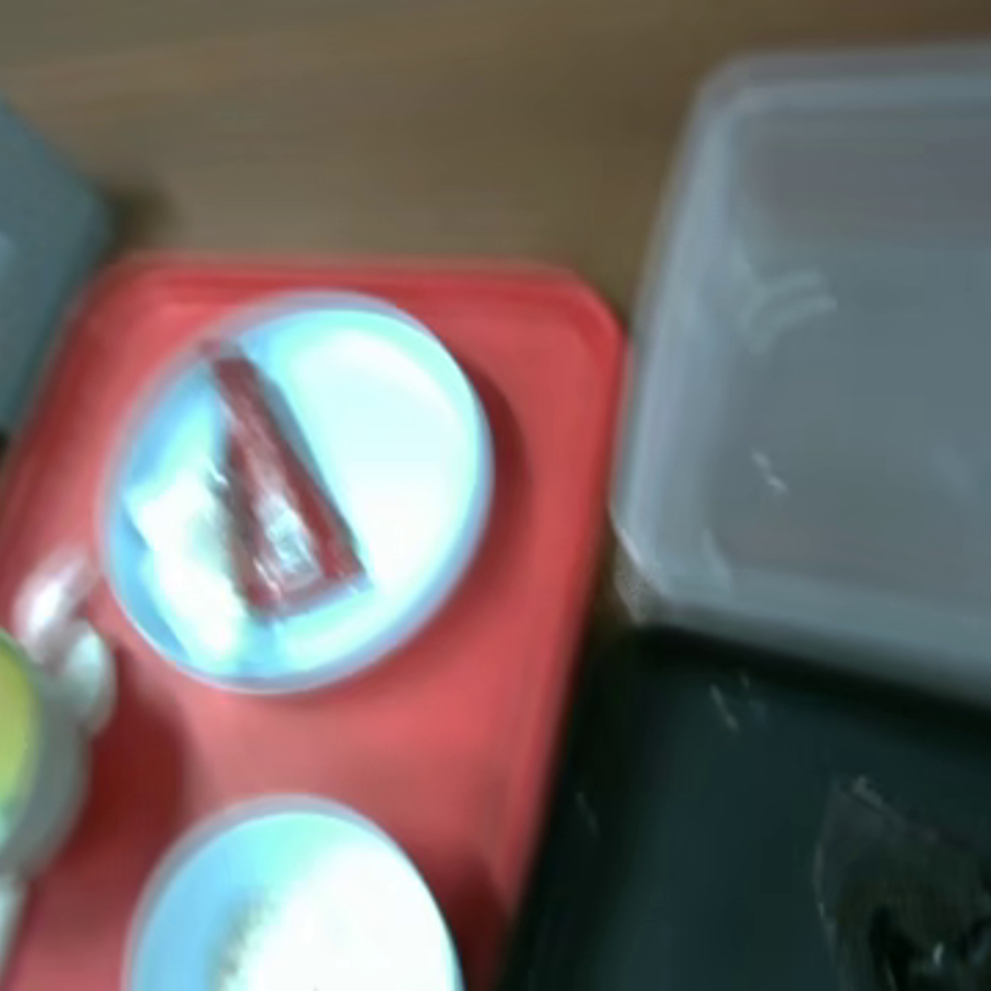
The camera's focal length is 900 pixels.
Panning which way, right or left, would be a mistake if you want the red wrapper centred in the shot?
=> right
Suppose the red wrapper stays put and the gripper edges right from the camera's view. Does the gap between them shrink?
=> no
